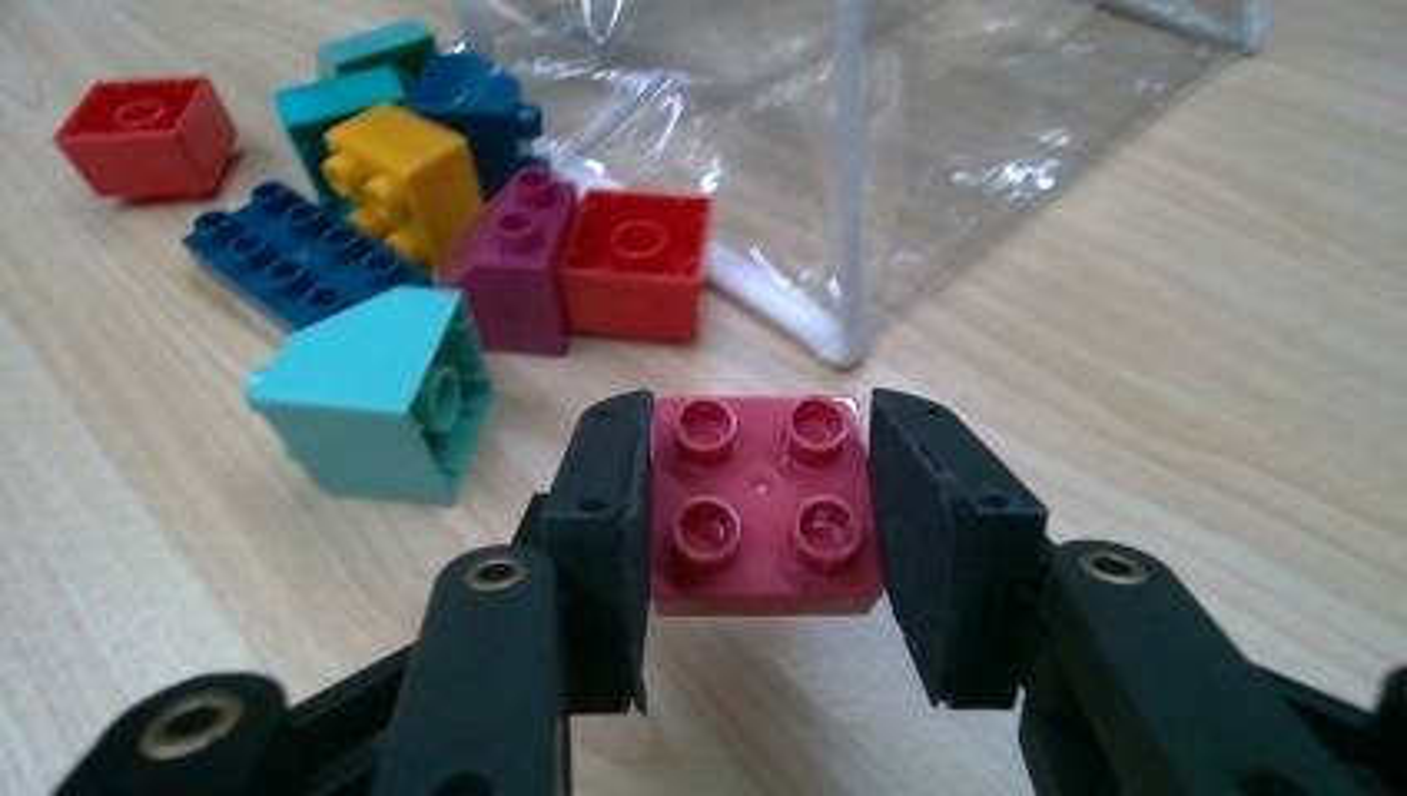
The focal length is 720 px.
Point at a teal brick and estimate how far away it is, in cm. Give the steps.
Location: (373, 389)
Edges: (247, 396), (489, 396)
Apparent span = 489 - 247 = 242 px
True span ≈ 4.7 cm
Depth = focal length · true span / apparent span = 720 · 4.7 / 242 = 14.0 cm
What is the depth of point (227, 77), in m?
0.26
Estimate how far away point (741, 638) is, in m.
0.13
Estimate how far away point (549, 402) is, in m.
0.17
